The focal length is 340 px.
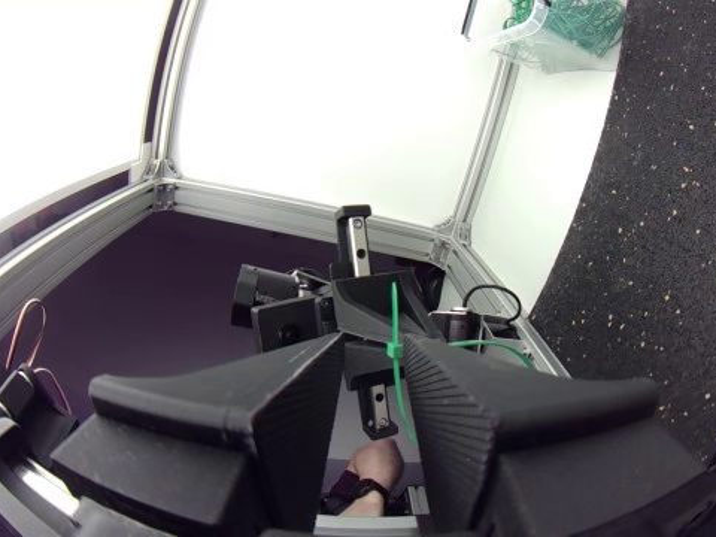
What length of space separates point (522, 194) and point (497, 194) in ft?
0.34

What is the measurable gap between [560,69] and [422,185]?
0.42 meters

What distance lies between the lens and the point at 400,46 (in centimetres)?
62.9

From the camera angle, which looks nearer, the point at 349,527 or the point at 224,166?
the point at 349,527

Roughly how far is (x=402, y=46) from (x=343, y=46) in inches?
5.07

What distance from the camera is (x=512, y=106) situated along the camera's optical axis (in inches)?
25.06

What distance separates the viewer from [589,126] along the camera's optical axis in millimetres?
391

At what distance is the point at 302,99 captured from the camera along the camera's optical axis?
0.68 meters

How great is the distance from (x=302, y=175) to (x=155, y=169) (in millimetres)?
358

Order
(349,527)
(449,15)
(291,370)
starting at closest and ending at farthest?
(291,370) → (349,527) → (449,15)

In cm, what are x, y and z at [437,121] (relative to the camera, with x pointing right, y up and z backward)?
(18.1, 33.7, -71.1)

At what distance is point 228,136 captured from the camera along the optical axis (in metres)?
0.70

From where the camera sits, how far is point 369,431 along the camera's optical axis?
0.23 m

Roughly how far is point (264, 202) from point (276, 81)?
27.8 centimetres

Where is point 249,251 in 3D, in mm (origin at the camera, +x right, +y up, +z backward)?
(-892, 135, -2699)

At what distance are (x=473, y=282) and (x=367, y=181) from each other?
335 mm

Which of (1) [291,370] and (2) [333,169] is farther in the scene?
(2) [333,169]

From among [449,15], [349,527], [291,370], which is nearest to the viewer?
[291,370]

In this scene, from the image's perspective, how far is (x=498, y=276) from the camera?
61.7 centimetres

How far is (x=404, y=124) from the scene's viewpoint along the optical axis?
28.09 inches

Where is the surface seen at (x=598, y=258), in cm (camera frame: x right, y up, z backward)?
(30.5, 0.9, -35.3)

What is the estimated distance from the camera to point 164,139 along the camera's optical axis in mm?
658

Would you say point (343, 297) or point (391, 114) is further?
point (391, 114)
